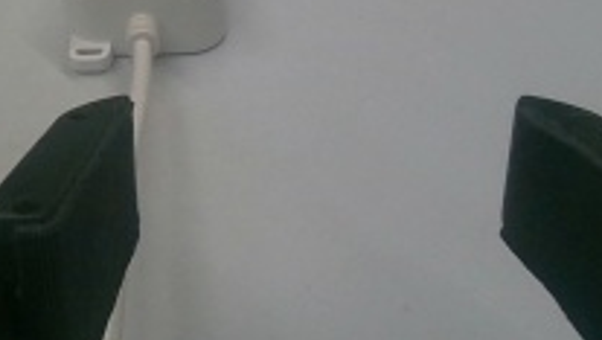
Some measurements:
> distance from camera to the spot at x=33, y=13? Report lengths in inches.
11.0
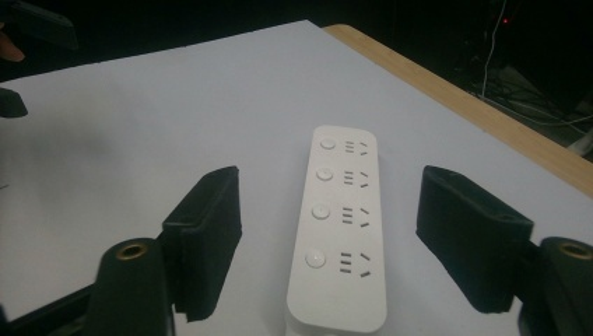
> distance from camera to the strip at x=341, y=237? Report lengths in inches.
9.3
